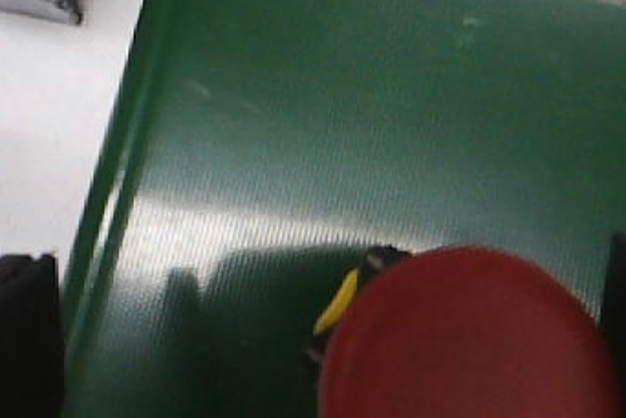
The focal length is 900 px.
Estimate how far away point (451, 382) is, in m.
0.105
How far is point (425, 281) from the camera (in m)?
0.109
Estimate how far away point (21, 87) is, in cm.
26.9
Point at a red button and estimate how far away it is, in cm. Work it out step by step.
Location: (471, 402)
Endpoints: (319, 410), (619, 410)
Span in pixels = 619 - 319 = 300 px
Physical span ≈ 3.5 cm
Depth = focal length × physical span / span in pixels = 900 × 3.5 / 300 = 10.5 cm
